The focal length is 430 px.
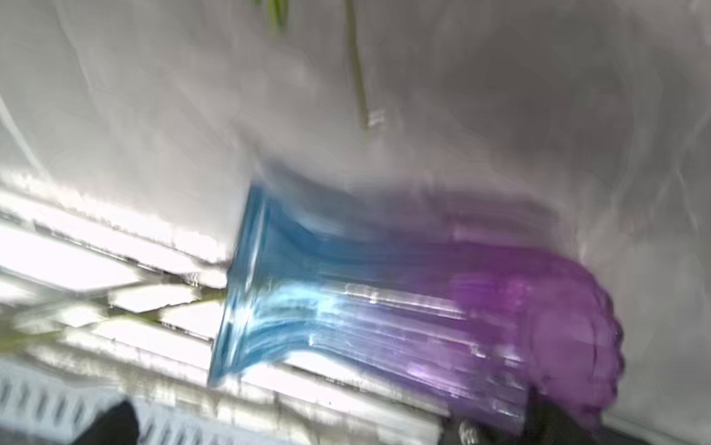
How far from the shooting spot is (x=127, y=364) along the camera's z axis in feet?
0.92

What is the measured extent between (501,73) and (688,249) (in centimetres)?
22.1

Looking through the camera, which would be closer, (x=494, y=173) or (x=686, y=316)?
(x=494, y=173)

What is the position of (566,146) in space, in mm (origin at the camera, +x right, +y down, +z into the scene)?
(158, -56, 333)

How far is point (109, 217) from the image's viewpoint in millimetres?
262

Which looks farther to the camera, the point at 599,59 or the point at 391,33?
the point at 599,59

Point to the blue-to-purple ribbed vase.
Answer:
(407, 299)

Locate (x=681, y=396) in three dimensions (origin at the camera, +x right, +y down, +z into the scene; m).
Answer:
(0.280, 0.138, 0.409)

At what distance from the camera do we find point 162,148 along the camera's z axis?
0.856 ft

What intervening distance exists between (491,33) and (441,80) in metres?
0.05

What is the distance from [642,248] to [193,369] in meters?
0.35

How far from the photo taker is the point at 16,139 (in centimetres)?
24.0

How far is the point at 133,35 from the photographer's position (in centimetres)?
24.4

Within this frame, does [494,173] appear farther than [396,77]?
Yes

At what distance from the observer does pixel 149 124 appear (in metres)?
0.26

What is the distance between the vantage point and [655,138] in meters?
0.35

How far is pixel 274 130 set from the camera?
27.6 centimetres
